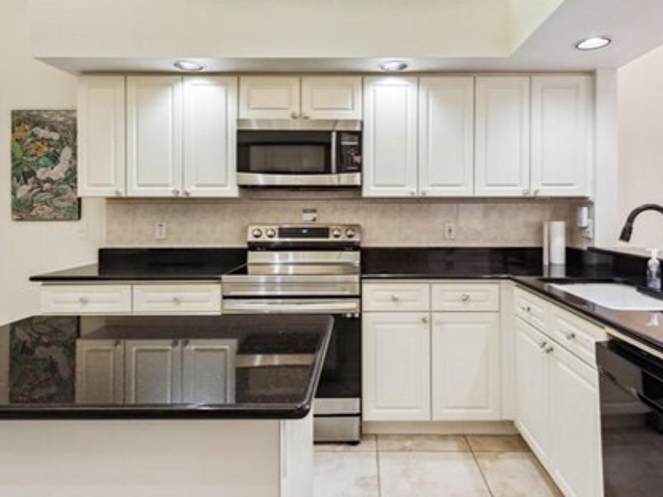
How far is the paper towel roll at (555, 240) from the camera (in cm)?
325.6
